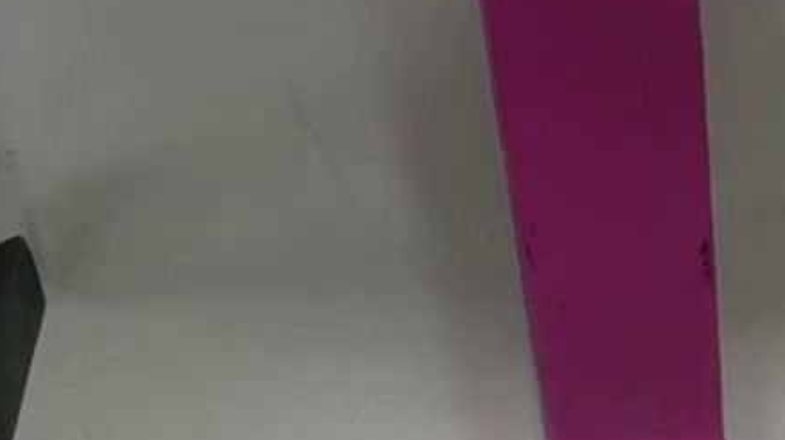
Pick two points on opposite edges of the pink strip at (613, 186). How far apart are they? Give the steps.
Actual size: about 2.0 cm
Endpoints: (510, 194), (709, 180)
Size in pixels = sqrt((709 - 510)^2 + (194 - 180)^2) = 199 px
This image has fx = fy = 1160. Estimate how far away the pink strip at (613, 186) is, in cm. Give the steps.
Distance = focal length * actual size / size in pixels = 1160 * 2.0 / 199 = 11.7 cm
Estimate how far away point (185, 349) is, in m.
0.13
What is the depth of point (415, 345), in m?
0.13
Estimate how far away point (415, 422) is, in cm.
13.9
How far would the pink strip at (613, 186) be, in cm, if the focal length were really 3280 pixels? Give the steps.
Distance = focal length * actual size / size in pixels = 3280 * 2.0 / 199 = 33.0 cm
